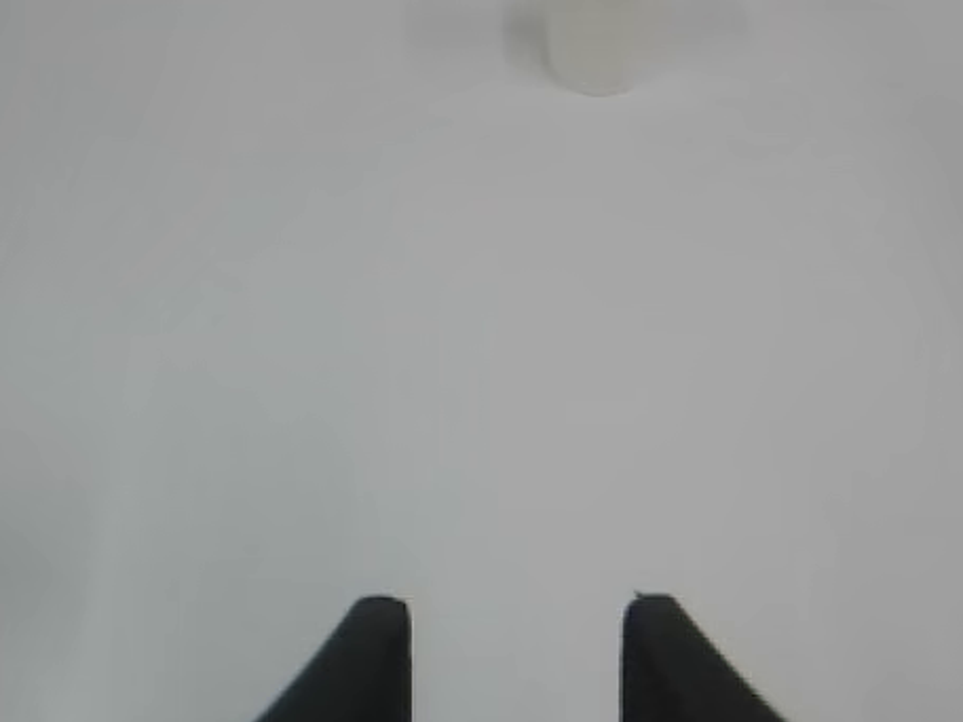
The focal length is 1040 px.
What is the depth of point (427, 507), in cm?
40.8
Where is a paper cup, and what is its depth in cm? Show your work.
Location: (605, 9)
Opposite edges: (541, 12), (659, 12)
Apparent span = 659 - 541 = 118 px
True span ~ 6.0 cm
Depth = focal length * true span / apparent span = 1040 * 6.0 / 118 = 52.9 cm
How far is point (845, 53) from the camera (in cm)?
57.7
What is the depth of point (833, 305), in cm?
46.7
